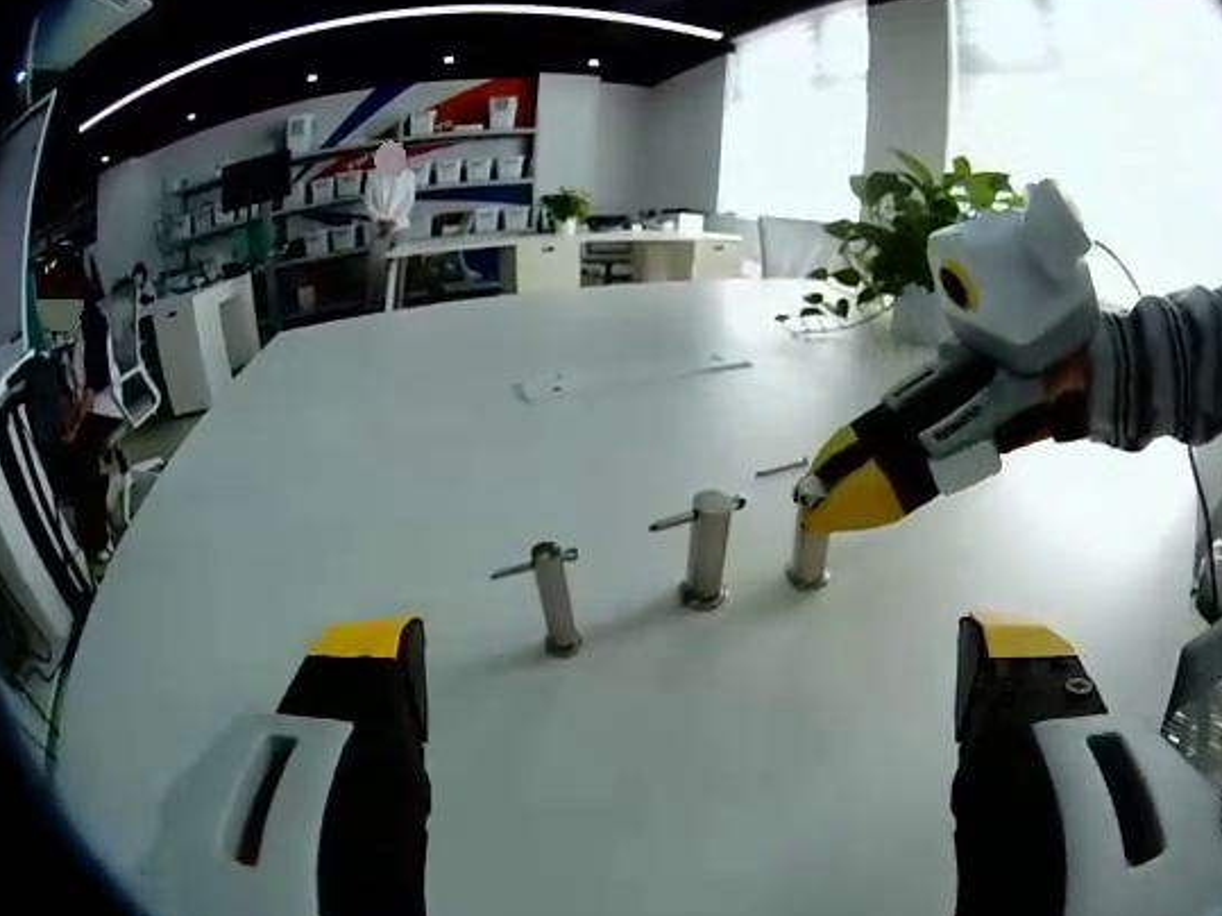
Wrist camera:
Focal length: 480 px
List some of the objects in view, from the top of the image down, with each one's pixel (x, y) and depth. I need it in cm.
1. white storage bin: [502, 109], 417.1 cm
2. white storage bin: [350, 184], 375.6 cm
3. green potted plant: [565, 207], 304.9 cm
4. white storage bin: [515, 218], 456.9 cm
5. white desk: [529, 261], 272.0 cm
6. green potted plant: [880, 264], 75.2 cm
7. white cabinet: [549, 264], 277.7 cm

